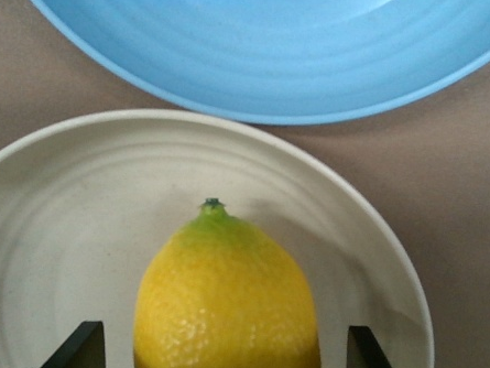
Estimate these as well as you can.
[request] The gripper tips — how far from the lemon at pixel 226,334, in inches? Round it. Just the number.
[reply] 2
